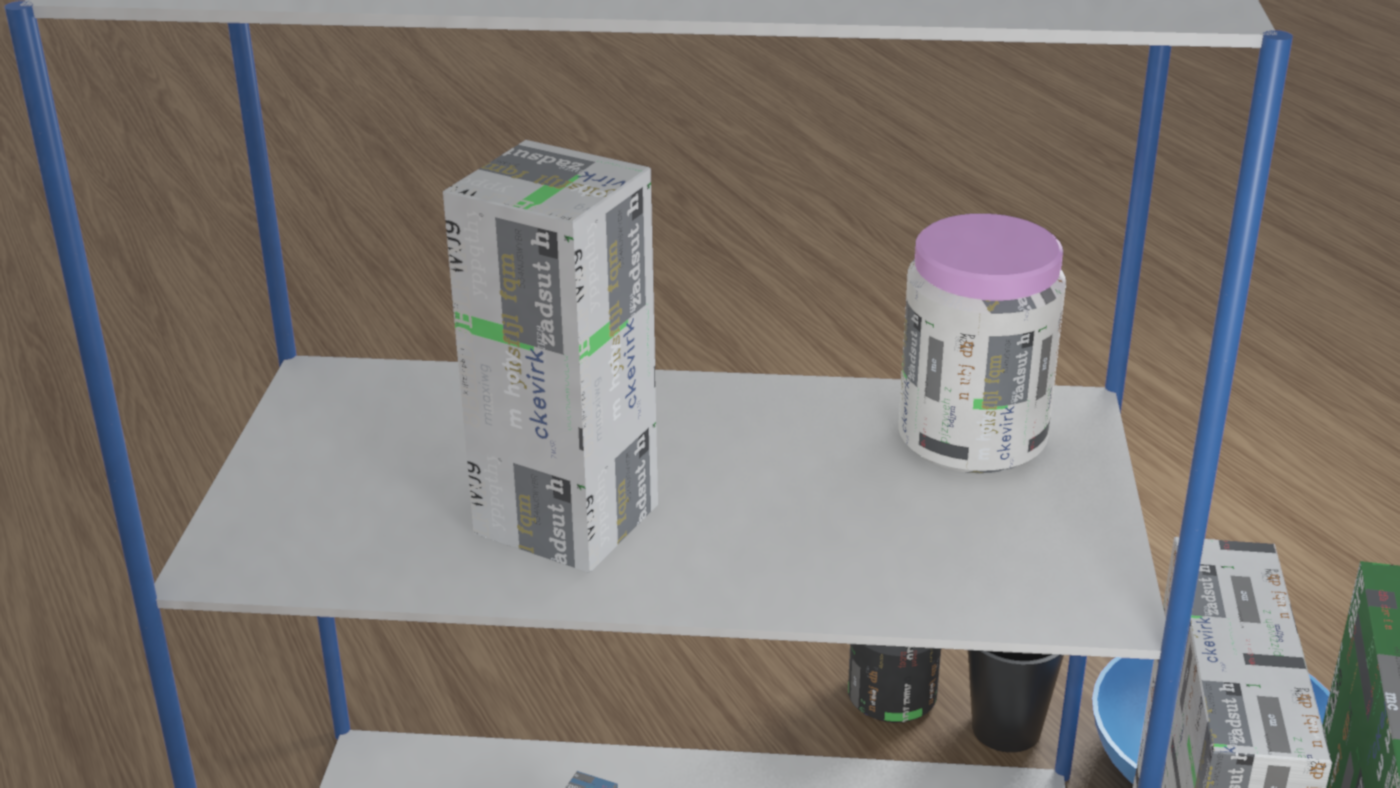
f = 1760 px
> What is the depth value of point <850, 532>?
37 in
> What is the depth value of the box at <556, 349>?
33 in
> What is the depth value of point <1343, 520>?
58 in
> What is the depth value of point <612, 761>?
48 in
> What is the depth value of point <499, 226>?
32 in
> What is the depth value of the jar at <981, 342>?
37 in
